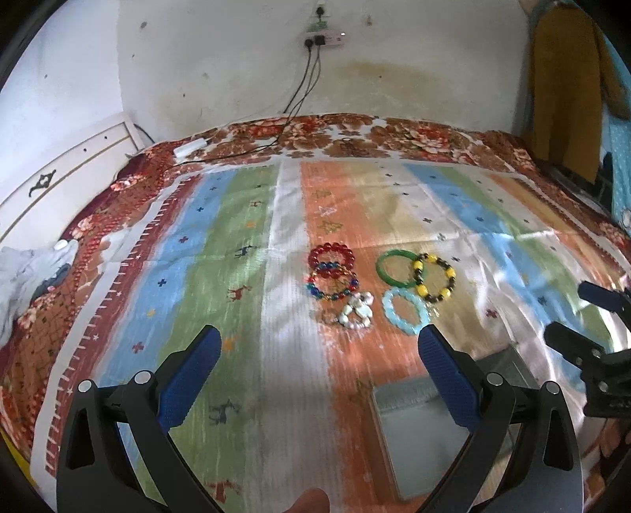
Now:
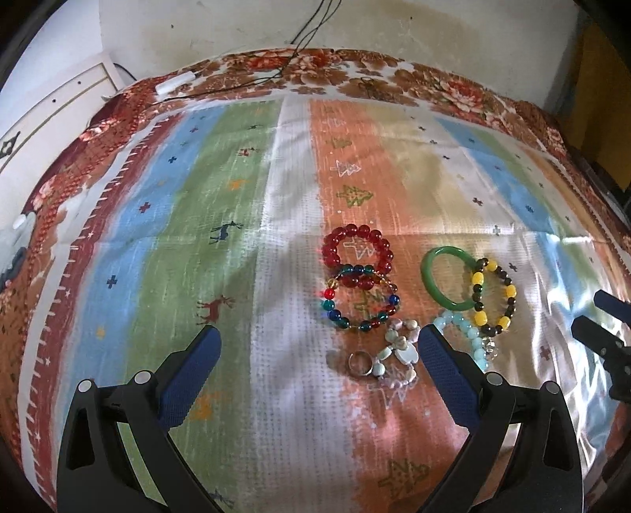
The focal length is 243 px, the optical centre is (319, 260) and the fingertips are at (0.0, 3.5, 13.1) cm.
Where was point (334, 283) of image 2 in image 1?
[315, 274]
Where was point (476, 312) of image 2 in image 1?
[417, 286]
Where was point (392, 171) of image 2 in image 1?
[359, 208]
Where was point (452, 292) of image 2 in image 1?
[399, 277]
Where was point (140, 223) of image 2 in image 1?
[181, 249]
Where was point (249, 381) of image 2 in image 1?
[260, 325]
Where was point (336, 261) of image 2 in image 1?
[316, 263]
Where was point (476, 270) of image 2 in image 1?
[416, 260]
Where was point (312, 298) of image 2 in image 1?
[301, 283]
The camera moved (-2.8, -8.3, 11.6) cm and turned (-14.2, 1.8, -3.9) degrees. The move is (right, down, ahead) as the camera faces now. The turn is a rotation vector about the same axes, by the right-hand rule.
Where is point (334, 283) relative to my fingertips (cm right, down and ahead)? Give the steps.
Same point in image 1: (315, 274)
Lens distortion: small
Corrected for the turn = (315, 274) rotated by (14.2, -1.8, 3.9) degrees = (308, 213)
Parallax in y = 213 - 283 = -70 px
Pixels from centre = 213 - 260 = -47 px
Depth = (focal length * move down - pixels from centre * move ahead) / parallax = (243 * (-8.3) - (-47) * 11.6) / (-70) = (-2016.9 - (-545.2)) / (-70) = -1471.7 / (-70) = 21.0 cm
Right of the camera = (x - centre x) * depth / focal length = (334 - 319) * 21.0 / 243 = 1.3 cm
Down from the camera = (y - centre y) * depth / focal length = (283 - 260) * 21.0 / 243 = 2.0 cm
Offset = (right, down, depth) - fingertips = (1.3, 2.0, 21.0) - (0.0, 3.5, 13.1) = (1.3, -1.5, 7.9) cm
Between the fingers? no
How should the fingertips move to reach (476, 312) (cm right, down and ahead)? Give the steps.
Same point in image 1: (417, 286)
Lens distortion: too large to triangulate
Depth by eye ~ 19.6 cm
Right of the camera ~ 15.1 cm
Down from the camera ~ 5.0 cm
Offset = (right, down, depth) - fingertips = (15.1, 5.0, 19.6) - (0.0, 3.5, 13.1) = (15.1, 1.5, 6.5) cm
Between the fingers? no
